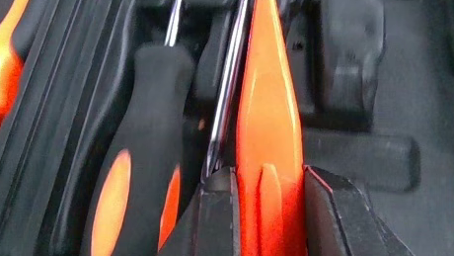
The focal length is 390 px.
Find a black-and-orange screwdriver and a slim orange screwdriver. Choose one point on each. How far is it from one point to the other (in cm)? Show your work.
Black-and-orange screwdriver: at (123, 217), depth ≈ 9.8 cm
Slim orange screwdriver: at (269, 100), depth ≈ 9.5 cm
Difference across the image ≈ 4.6 cm
Depth difference = 9.8 - 9.5 = 0.3 cm
Total distance = √(difference across the image² + depth difference²) = √(4.6² + 0.3²) = 4.6 cm
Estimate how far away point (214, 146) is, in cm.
11.0
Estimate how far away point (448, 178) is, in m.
0.12
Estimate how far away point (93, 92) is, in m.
0.11
